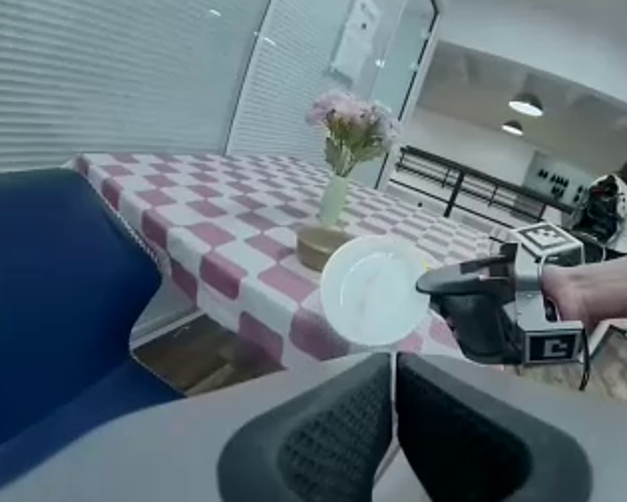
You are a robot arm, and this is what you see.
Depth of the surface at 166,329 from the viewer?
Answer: around 1.351 m
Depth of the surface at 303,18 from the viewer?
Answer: around 1.109 m
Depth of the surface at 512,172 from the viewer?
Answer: around 3.801 m
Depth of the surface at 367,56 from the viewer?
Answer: around 1.630 m
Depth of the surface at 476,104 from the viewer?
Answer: around 3.773 m
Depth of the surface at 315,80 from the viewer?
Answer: around 1.393 m
